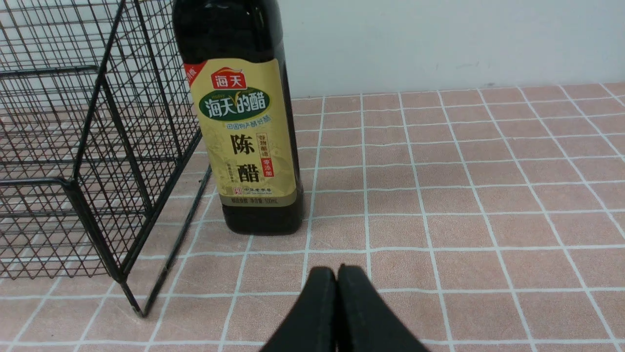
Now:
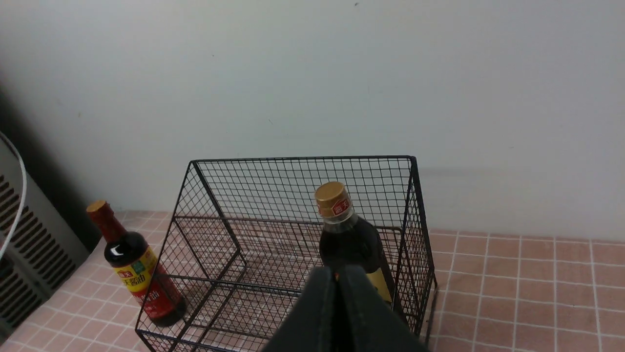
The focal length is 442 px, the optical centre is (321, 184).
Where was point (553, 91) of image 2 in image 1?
out of view
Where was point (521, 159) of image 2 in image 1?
out of view
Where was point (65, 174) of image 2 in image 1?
out of view
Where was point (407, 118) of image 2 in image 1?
out of view
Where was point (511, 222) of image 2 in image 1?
[313, 78]
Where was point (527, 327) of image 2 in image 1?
[331, 169]
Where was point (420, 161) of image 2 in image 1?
out of view
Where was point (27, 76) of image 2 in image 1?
out of view
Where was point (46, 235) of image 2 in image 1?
out of view
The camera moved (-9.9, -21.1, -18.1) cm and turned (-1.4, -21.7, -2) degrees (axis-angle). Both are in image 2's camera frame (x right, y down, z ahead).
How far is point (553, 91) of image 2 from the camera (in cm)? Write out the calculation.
In image 1: out of view, so can't triangulate
Depth by eye ≈ 57.3 cm
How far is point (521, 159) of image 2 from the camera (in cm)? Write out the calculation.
In image 1: out of view, so can't triangulate
Depth by eye ≈ 64.8 cm
